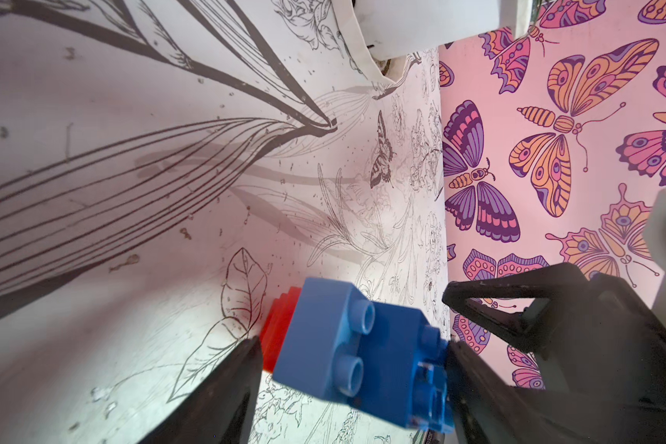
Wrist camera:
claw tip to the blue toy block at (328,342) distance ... 2.4 centimeters
